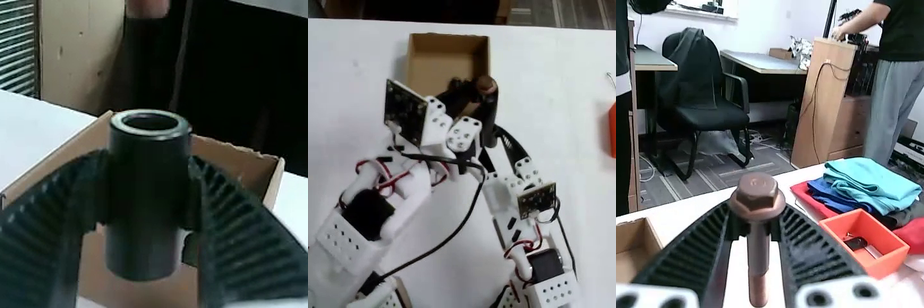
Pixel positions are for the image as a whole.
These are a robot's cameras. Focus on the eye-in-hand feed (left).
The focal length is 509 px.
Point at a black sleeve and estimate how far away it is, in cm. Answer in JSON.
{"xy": [148, 215], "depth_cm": 12.9}
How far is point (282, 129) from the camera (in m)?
0.898
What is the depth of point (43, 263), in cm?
9.3
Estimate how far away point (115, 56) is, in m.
1.602
